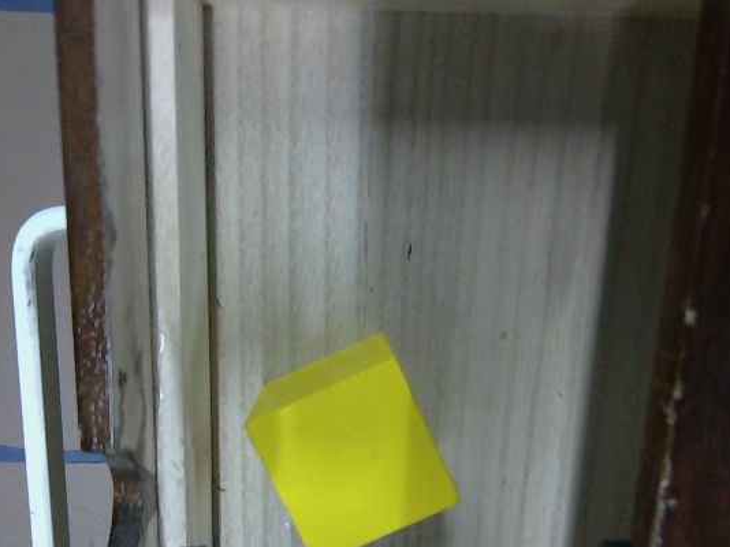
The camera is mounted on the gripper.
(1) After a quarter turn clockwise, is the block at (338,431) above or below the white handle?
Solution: below
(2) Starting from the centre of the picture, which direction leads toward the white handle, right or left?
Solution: left
